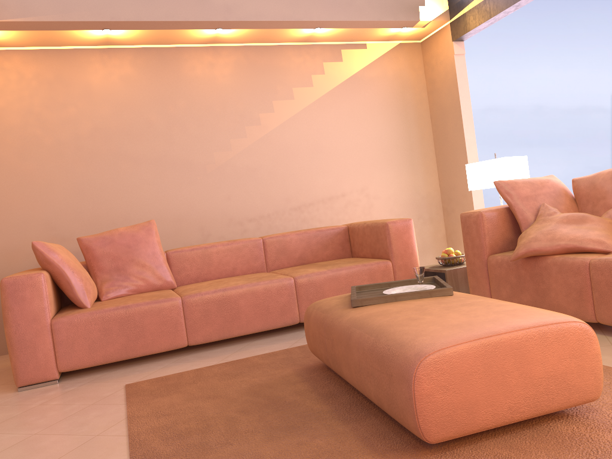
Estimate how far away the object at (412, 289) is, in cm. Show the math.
Opposite edges: (383, 291), (435, 285)
Physical size: about 24.2 cm
Apparent size = sqrt((435 - 383)^2 + (291 - 285)^2) = 52 px
Focal length: about 530 px
Depth = focal length * physical size / apparent size = 530 * 24.2 / 52 = 246.7 cm
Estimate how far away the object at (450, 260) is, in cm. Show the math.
Opposite edges: (438, 262), (465, 259)
Physical size: about 20.5 cm
Apparent size = sqrt((465 - 438)^2 + (262 - 259)^2) = 27 px
Depth = focal length * physical size / apparent size = 530 * 20.5 / 27 = 402.4 cm
